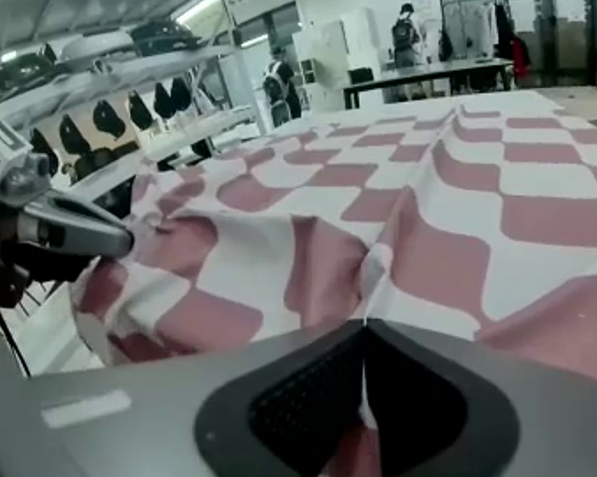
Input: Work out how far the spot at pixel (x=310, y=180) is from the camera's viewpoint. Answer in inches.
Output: The spot at pixel (x=310, y=180) is at a depth of 11.8 in.
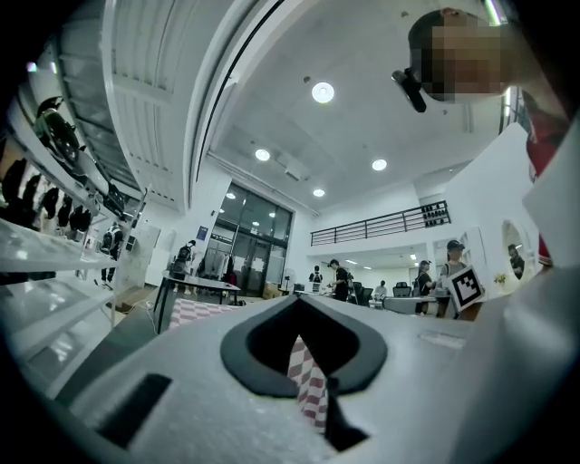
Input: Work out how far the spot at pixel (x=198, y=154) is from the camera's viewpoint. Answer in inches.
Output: The spot at pixel (x=198, y=154) is at a depth of 77.7 in.
